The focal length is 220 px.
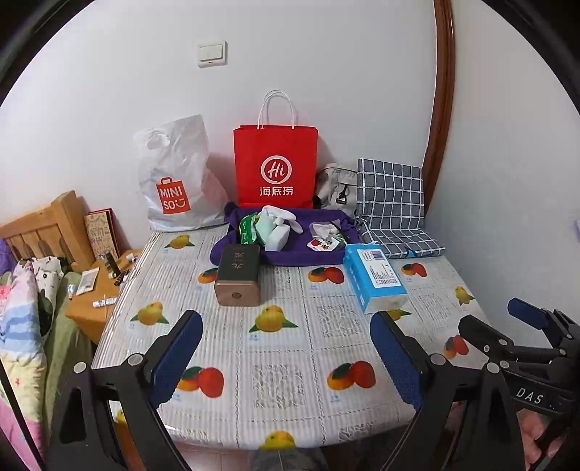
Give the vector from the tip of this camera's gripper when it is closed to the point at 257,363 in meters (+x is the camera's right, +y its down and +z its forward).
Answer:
(-0.046, 0.146, 0.197)

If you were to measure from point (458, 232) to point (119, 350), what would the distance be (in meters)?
1.02

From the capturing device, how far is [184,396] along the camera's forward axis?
0.27m

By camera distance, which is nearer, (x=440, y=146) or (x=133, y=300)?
(x=133, y=300)

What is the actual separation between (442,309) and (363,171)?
42.0 centimetres

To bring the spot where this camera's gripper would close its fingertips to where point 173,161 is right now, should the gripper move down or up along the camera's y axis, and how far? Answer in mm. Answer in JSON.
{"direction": "up", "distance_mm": 252}

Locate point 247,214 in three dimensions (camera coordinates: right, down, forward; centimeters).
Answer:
(-11.4, -11.1, 64.6)

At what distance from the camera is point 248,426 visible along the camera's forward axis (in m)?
0.24

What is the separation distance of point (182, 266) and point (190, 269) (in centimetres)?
2.5

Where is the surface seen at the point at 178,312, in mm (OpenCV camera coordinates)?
(-211, 120, 391)

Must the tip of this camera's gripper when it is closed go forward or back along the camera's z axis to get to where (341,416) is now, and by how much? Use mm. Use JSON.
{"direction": "forward", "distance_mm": 126}

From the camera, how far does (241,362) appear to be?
12.80 inches

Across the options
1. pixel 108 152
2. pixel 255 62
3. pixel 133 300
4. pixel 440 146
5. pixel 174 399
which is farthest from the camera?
pixel 440 146

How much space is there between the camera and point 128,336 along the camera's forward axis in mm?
327

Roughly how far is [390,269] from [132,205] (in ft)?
2.90

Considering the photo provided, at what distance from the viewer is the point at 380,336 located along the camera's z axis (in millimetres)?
101

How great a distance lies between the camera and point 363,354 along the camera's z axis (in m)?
0.34

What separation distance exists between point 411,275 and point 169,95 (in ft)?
2.87

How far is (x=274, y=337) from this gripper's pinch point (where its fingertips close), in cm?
26.4

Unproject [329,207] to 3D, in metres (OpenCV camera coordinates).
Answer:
(0.136, -0.141, 0.682)

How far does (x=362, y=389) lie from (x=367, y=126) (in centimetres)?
74.6

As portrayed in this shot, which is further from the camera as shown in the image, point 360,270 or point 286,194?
point 286,194

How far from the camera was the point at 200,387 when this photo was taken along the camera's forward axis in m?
0.28

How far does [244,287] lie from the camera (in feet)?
1.27

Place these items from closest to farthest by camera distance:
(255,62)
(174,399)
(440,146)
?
1. (174,399)
2. (255,62)
3. (440,146)

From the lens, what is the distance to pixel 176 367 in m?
0.08

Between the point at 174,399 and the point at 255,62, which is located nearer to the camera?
the point at 174,399
